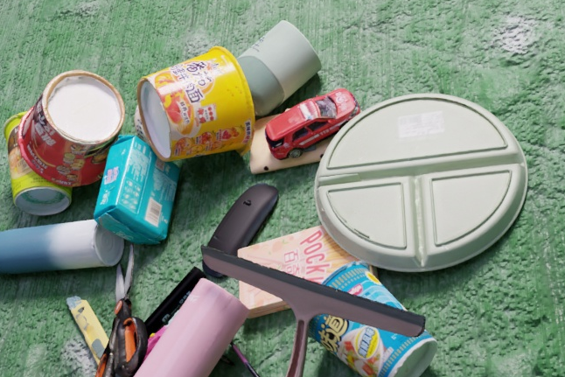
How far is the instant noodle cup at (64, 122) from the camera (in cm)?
107.8
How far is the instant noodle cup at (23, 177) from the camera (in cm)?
115.0
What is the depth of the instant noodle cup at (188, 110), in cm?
101.0
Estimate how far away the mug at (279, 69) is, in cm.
105.7
